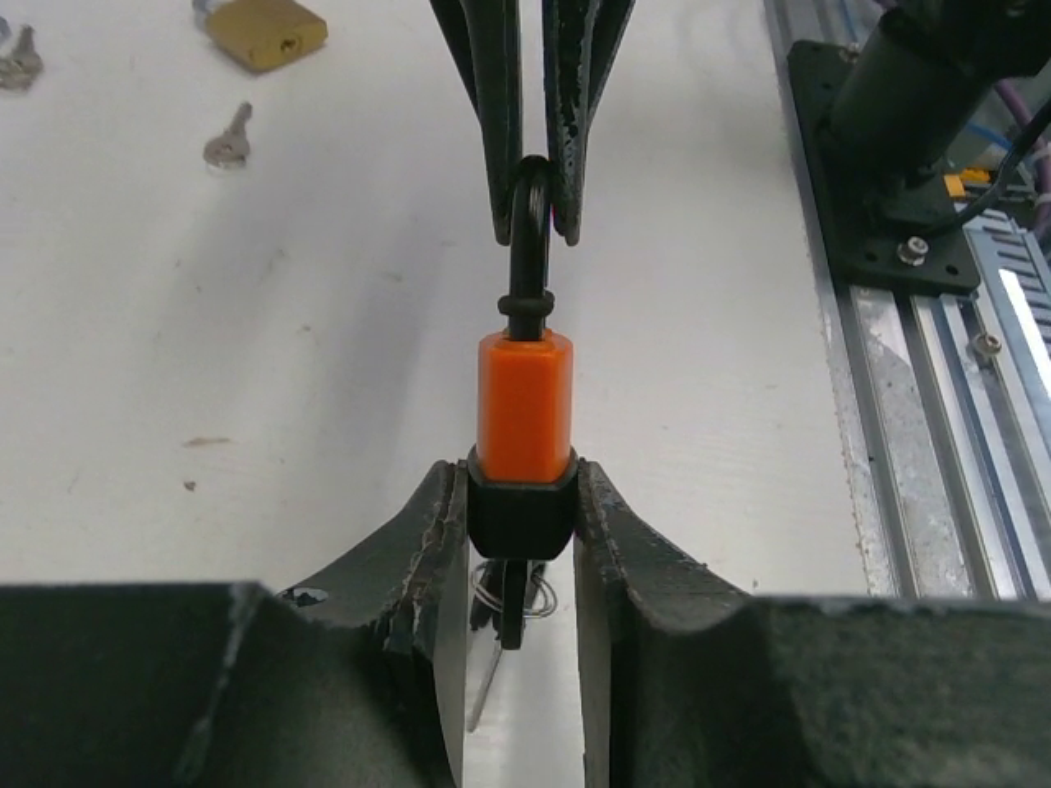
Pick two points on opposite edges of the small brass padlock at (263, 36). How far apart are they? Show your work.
Real span ≈ 5.7 cm
Opposite edges: (211, 36), (325, 36)
Span in pixels = 325 − 211 = 114 px
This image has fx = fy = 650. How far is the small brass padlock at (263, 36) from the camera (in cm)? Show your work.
Distance = focal length × real span / span in pixels = 650 × 5.7 / 114 = 32.5 cm
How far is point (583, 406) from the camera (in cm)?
24.5
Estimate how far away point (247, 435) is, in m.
0.22
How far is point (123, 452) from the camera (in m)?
0.21
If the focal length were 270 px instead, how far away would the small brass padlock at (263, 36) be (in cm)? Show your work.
Distance = focal length × real span / span in pixels = 270 × 5.7 / 114 = 13.5 cm
